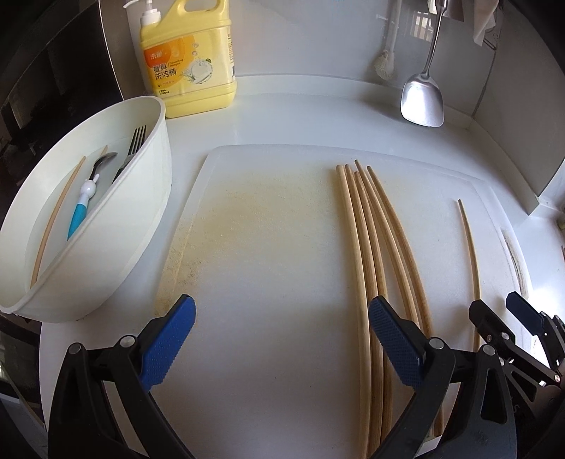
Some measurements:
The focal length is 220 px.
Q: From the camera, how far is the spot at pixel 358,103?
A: Roughly 31.3 cm
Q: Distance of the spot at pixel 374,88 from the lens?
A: Roughly 30.6 cm
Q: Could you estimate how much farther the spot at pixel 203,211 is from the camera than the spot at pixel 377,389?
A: Roughly 7.4 cm
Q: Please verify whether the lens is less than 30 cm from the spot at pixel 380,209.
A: Yes
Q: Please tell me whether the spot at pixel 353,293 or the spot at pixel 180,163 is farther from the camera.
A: The spot at pixel 180,163
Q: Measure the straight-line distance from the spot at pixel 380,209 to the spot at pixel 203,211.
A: Roughly 14.2 cm
